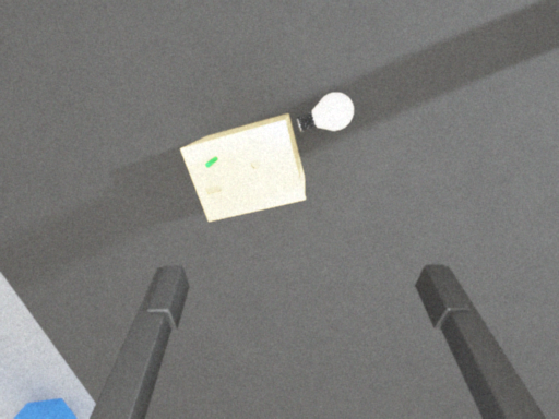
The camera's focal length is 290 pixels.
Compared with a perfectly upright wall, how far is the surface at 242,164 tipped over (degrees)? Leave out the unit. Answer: 90
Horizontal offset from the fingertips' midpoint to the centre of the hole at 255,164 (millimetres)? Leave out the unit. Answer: 42
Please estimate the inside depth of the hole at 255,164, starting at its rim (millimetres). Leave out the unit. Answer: 3
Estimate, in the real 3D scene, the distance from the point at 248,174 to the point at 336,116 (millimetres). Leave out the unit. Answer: 103
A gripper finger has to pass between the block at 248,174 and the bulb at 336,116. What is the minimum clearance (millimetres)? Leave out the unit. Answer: 8
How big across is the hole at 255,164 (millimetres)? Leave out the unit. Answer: 8
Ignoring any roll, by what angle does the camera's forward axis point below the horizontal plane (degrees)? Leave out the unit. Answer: 68
